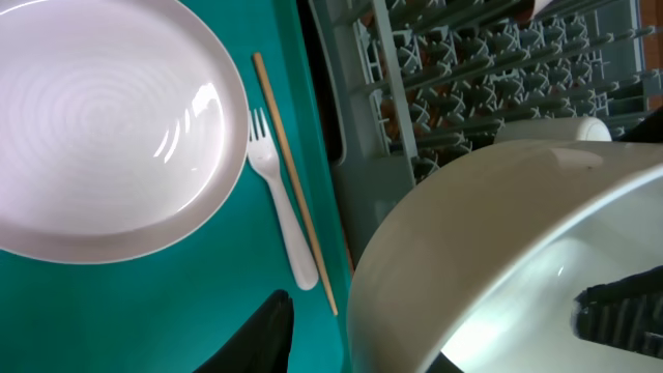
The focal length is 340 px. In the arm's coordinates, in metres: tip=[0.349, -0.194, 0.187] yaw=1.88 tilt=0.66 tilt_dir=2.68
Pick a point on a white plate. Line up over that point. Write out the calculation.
White plate: pixel (125, 107)
Going straight down, the gripper lands at: (215, 228)
Offset right in the picture ≈ -0.061 m
Offset up in the picture ≈ 0.087 m
Picture right, in the arm's axes = (cos(yaw), sin(yaw)) = (cos(1.88), sin(1.88)) = (-0.304, 0.953)
Picture up, in the arm's axes = (-sin(yaw), cos(yaw)) = (-0.953, -0.304)
Move = offset right × picture right + offset up × picture up = -0.061 × (-0.304, 0.953) + 0.087 × (-0.953, -0.304) = (-0.064, -0.085) m
New position = tip + move = (0.349, -0.194) + (-0.064, -0.085) = (0.285, -0.279) m
Length of the move = √((-0.064)² + (-0.085)²) = 0.106 m
Lined up before the move (within 0.02 m)? 0.106 ≥ 0.02, so no
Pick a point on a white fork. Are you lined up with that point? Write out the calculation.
White fork: pixel (263, 154)
Going straight down, the gripper lands at: (215, 228)
Offset right in the picture ≈ 0.037 m
Offset up in the picture ≈ 0.059 m
Picture right, in the arm's axes = (cos(yaw), sin(yaw)) = (cos(1.88), sin(1.88)) = (-0.304, 0.953)
Picture up, in the arm's axes = (-sin(yaw), cos(yaw)) = (-0.953, -0.304)
Move = offset right × picture right + offset up × picture up = 0.037 × (-0.304, 0.953) + 0.059 × (-0.953, -0.304) = (-0.067, 0.017) m
New position = tip + move = (0.349, -0.194) + (-0.067, 0.017) = (0.282, -0.177) m
Length of the move = √((-0.067)² + 0.017²) = 0.069 m
Lined up (within 0.02 m)? 0.069 ≥ 0.02, so no
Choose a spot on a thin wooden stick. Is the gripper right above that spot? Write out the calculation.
Thin wooden stick: pixel (259, 61)
Going straight down, the gripper lands at: (215, 228)
Offset right in the picture ≈ 0.031 m
Offset up in the picture ≈ 0.134 m
Picture right, in the arm's axes = (cos(yaw), sin(yaw)) = (cos(1.88), sin(1.88)) = (-0.304, 0.953)
Picture up, in the arm's axes = (-sin(yaw), cos(yaw)) = (-0.953, -0.304)
Move = offset right × picture right + offset up × picture up = 0.031 × (-0.304, 0.953) + 0.134 × (-0.953, -0.304) = (-0.137, -0.011) m
New position = tip + move = (0.349, -0.194) + (-0.137, -0.011) = (0.212, -0.205) m
Length of the move = √((-0.137)² + (-0.011)²) = 0.137 m
Lined up (within 0.02 m)? 0.137 ≥ 0.02, so no
